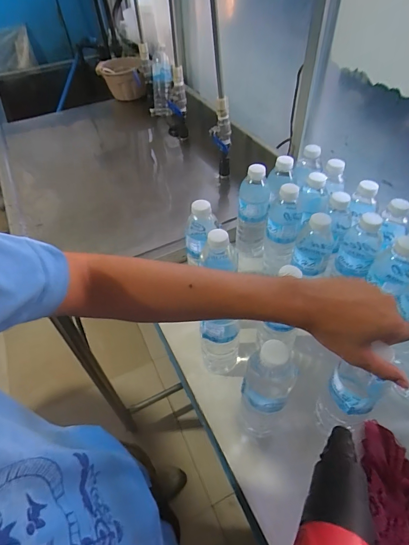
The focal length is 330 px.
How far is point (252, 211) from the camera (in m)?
0.655
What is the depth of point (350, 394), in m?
0.410
